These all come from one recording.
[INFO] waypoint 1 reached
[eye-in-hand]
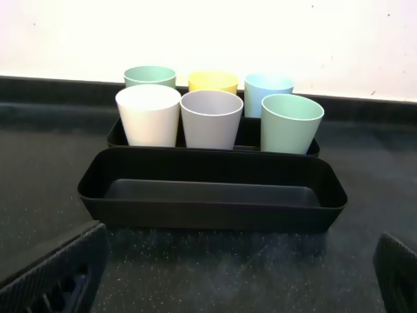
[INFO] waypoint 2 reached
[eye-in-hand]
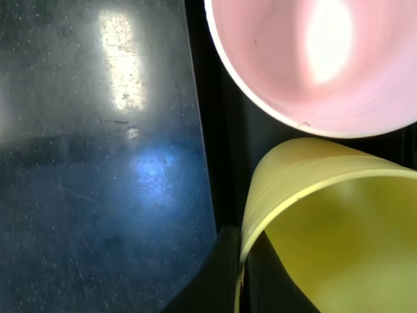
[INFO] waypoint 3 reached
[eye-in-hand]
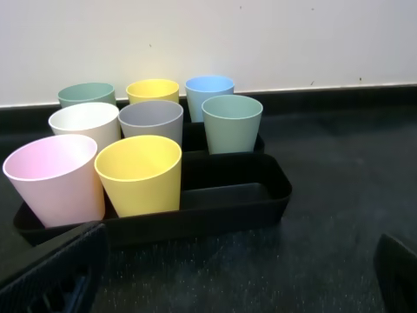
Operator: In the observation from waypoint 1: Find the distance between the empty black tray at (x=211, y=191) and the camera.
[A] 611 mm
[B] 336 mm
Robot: B
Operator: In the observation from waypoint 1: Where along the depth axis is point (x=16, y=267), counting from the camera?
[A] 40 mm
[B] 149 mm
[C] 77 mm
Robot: C
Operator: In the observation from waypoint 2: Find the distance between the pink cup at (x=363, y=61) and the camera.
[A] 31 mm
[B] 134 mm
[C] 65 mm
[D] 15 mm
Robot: B
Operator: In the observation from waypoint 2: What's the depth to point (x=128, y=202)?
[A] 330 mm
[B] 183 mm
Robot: B
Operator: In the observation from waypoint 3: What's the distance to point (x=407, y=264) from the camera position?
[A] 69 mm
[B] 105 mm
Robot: A
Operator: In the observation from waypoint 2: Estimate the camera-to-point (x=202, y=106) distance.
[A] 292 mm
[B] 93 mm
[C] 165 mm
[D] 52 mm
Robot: C
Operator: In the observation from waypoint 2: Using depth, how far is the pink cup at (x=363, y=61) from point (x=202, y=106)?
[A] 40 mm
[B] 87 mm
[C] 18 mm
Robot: B
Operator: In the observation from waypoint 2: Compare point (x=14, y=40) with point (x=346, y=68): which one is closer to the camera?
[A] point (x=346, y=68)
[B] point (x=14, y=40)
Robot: A
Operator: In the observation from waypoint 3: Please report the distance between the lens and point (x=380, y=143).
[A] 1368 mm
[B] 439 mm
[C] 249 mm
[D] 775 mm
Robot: B
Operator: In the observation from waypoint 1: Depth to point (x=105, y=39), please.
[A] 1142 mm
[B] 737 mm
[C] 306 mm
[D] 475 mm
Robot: D
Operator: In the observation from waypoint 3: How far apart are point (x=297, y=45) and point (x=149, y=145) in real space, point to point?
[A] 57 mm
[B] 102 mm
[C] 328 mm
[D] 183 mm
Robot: C
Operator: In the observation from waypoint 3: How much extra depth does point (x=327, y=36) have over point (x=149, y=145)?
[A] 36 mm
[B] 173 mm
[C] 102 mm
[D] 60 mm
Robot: B
